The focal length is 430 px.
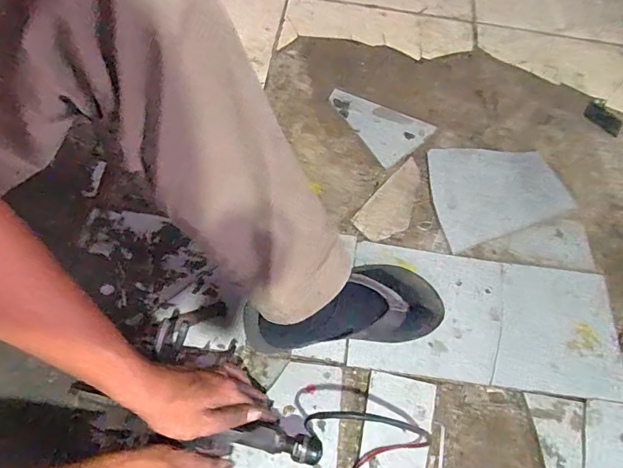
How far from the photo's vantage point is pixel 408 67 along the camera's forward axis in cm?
82.1

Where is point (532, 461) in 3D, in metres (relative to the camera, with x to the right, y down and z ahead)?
(0.281, 0.290, 0.543)

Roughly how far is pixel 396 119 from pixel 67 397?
65.9 centimetres

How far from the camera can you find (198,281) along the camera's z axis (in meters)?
0.617

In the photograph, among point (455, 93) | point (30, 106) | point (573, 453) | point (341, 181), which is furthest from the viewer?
point (455, 93)

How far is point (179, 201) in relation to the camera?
1.146 feet

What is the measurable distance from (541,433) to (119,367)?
1.700ft

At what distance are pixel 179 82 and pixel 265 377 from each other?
1.354 ft

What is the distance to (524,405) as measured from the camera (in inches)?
22.36

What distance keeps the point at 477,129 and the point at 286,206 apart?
19.94 inches

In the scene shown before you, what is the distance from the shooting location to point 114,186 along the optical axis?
2.200ft

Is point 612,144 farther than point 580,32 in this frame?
No

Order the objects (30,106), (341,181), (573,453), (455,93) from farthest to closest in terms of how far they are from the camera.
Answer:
(455,93)
(341,181)
(573,453)
(30,106)

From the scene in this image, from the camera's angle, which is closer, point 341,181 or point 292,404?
point 292,404

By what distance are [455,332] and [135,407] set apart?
0.422 meters

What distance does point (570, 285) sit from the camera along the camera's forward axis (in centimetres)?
63.0

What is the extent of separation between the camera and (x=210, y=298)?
0.610m

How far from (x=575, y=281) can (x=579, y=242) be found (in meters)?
0.075

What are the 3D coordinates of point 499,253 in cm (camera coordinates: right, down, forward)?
(29.1, 3.0, 66.2)

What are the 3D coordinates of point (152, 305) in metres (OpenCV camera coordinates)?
(-0.224, 0.101, 0.600)

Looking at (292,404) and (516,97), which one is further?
(516,97)

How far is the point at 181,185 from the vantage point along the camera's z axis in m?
0.343

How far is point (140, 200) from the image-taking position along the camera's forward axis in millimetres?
661
